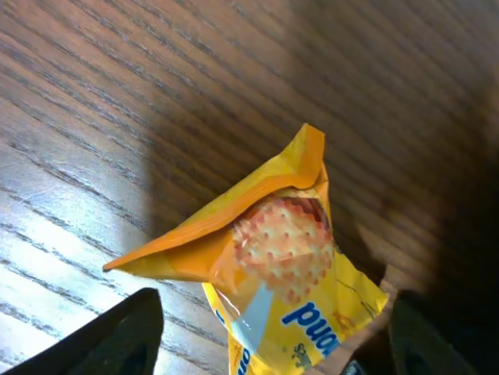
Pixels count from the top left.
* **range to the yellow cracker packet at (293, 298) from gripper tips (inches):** 0.7
